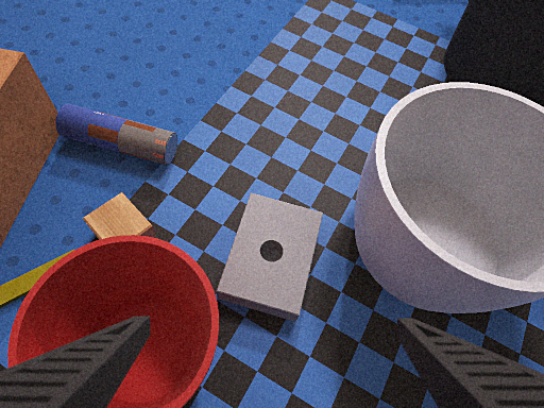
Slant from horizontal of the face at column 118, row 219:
0 degrees
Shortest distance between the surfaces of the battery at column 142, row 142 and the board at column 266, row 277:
5.7 centimeters
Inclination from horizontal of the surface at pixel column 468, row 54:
86 degrees
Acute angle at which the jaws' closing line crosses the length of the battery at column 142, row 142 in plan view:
15 degrees
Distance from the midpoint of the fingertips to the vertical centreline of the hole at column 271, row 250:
5.6 centimeters
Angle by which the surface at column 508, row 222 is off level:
77 degrees
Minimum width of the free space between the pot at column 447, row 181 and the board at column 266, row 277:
1.8 centimeters
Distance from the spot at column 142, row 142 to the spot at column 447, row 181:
19.2 centimeters
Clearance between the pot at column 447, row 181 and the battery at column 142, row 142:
11.4 centimeters
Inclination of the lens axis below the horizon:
60 degrees
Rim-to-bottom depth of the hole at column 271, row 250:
1.2 centimeters
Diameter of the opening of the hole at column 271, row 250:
1.3 centimeters
